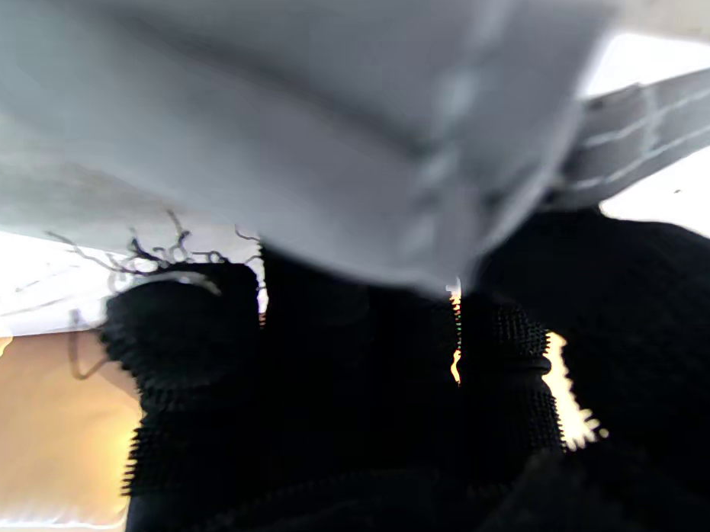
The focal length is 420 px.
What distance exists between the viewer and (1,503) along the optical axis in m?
0.471

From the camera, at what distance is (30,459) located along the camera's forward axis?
481 mm

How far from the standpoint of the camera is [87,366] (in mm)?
512

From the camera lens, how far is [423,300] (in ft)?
0.322

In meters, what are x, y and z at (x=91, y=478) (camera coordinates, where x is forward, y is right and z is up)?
(0.463, -0.270, -0.220)

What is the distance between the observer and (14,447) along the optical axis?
490mm

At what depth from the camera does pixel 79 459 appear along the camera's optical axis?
1.545ft

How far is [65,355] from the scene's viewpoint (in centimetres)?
52.3

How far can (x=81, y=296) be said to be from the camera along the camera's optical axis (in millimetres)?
288

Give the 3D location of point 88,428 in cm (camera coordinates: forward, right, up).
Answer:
(48.2, -28.4, -17.5)

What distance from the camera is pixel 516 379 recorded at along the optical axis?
9.7 cm

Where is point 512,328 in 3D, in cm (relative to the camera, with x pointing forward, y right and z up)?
(9.9, 3.9, -1.5)
